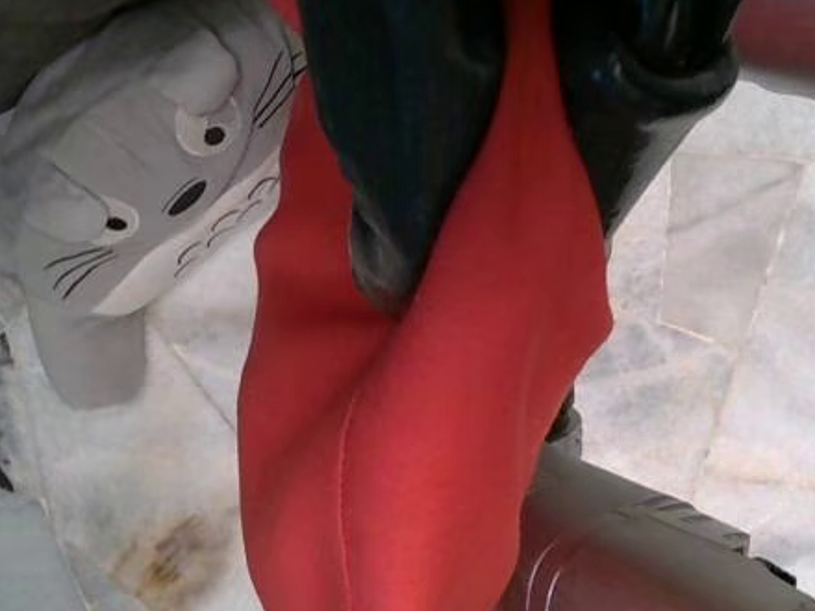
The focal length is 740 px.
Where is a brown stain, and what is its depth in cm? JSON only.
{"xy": [175, 565], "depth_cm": 91.3}
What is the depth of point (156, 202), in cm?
62.8
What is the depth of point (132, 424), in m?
0.846
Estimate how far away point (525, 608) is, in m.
0.291
